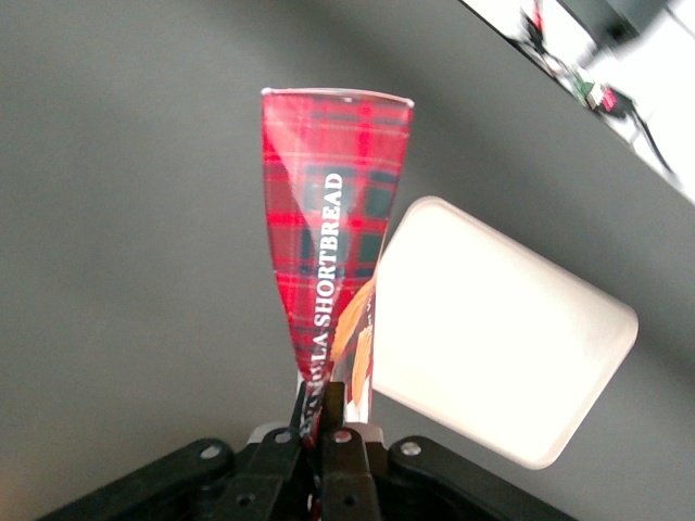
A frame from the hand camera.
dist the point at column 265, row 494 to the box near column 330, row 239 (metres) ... 0.061
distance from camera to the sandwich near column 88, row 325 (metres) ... No sandwich in this image.
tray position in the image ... column 500, row 326
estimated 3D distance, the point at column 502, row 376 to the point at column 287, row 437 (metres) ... 0.546
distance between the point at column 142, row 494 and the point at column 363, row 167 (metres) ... 0.092
